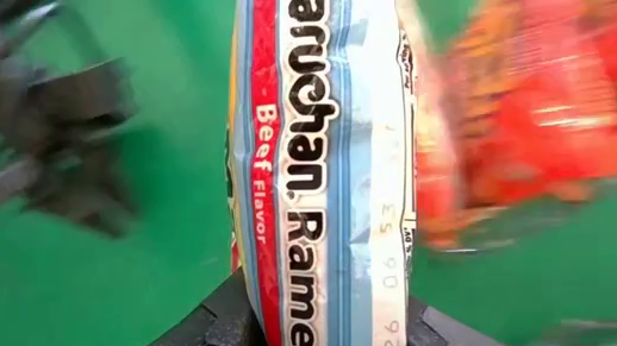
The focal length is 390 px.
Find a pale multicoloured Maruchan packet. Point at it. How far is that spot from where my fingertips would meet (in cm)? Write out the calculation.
Where the fingertips would meet: pixel (310, 279), depth ~ 10.9 cm
Pale multicoloured Maruchan packet: pixel (324, 71), depth ~ 6.3 cm
Forward = object depth - fingertip depth = 6.3 - 10.9 = -4.6 cm
Right of the fingertips ~ -0.2 cm
Down from the fingertips ~ -4.2 cm
Straight-line distance = sqrt(forward**2 + right**2 + down**2) = sqrt((-4.6)**2 + (-0.2)**2 + (-4.2)**2) = 6.2 cm
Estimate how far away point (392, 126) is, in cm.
6.3
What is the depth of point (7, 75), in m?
0.274
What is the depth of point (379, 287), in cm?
6.1
